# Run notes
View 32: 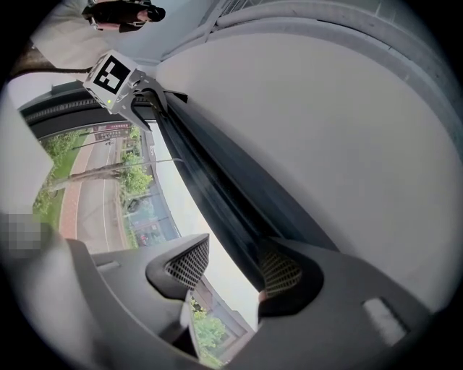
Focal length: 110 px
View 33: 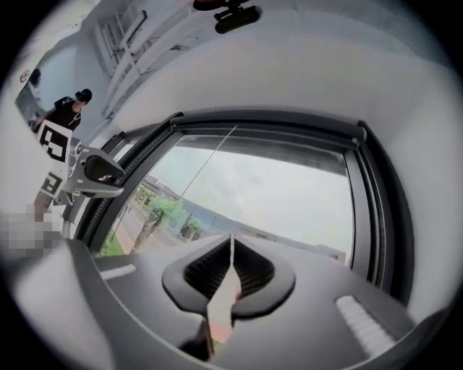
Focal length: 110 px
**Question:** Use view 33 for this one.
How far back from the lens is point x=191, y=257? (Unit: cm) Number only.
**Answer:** 6.6

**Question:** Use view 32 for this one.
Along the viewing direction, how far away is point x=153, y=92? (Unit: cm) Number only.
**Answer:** 16.9

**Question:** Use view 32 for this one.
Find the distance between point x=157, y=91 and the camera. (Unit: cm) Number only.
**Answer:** 16.9

